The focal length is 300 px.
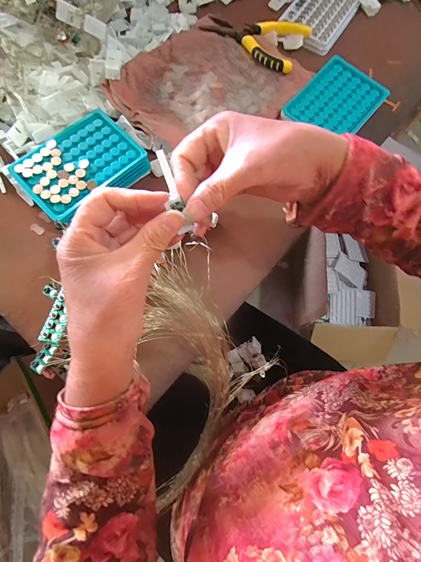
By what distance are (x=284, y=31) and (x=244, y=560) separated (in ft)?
2.005

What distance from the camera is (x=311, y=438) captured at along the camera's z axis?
246 mm

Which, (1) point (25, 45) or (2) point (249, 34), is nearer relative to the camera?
(1) point (25, 45)

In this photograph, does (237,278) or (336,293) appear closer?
(237,278)

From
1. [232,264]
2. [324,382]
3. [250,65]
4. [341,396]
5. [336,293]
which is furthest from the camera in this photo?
[336,293]

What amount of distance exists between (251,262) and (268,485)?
224mm

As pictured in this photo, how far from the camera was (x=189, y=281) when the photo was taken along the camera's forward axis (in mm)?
326

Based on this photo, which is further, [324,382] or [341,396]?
[324,382]

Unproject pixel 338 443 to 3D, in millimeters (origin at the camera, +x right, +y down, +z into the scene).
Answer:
(99, 125, 231)

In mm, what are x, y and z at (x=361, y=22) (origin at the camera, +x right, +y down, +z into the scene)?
(243, -416, 484)

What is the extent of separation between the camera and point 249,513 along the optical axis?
0.709 ft

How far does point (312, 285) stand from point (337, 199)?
0.677 meters

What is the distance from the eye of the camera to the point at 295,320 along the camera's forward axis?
3.591 ft

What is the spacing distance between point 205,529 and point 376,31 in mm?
700

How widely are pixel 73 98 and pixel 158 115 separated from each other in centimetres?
10.8

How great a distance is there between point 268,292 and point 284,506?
3.069ft

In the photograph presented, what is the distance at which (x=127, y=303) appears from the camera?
0.626ft

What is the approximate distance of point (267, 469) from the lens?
0.244 meters

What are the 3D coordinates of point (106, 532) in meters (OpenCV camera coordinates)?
(-0.069, 0.169, 0.201)

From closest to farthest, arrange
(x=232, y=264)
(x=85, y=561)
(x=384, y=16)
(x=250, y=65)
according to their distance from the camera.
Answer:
(x=85, y=561) < (x=232, y=264) < (x=250, y=65) < (x=384, y=16)

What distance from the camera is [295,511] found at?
195 millimetres

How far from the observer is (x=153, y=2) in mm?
466

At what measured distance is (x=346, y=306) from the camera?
1.054 meters
